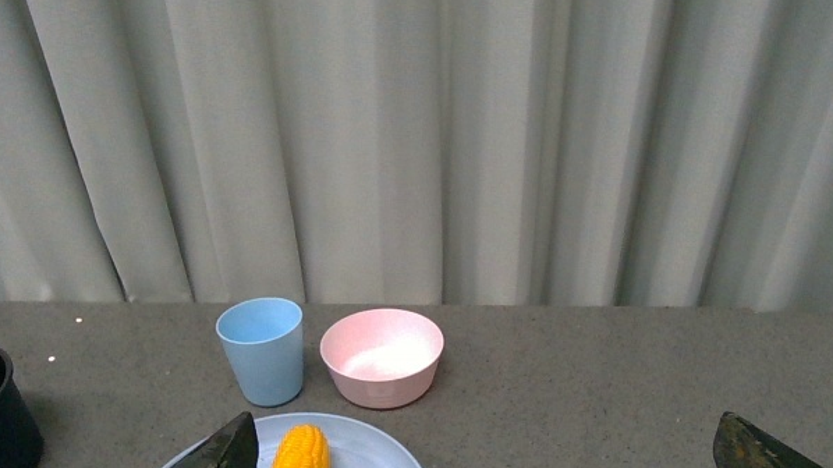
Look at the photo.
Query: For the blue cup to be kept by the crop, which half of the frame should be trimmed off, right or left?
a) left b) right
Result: b
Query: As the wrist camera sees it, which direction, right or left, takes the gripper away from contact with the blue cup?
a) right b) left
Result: a
